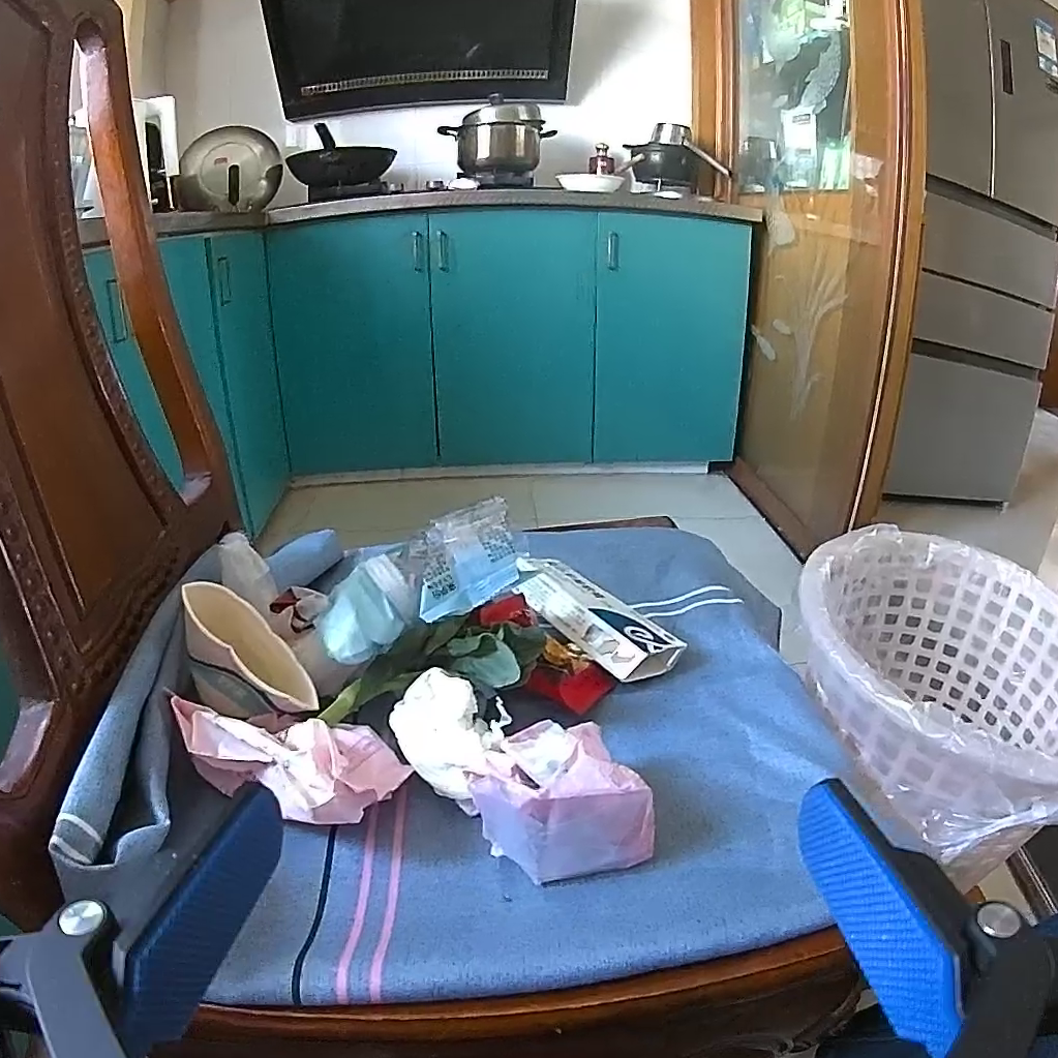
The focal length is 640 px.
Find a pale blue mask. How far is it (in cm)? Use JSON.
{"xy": [368, 615], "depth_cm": 31.7}
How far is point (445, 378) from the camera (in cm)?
158.2
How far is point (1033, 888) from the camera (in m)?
0.640
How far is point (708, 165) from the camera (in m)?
1.538
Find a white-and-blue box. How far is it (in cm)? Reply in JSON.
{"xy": [609, 630], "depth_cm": 39.3}
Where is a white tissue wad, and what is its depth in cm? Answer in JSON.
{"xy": [446, 728], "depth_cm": 30.7}
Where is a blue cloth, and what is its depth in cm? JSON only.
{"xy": [698, 790], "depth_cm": 31.6}
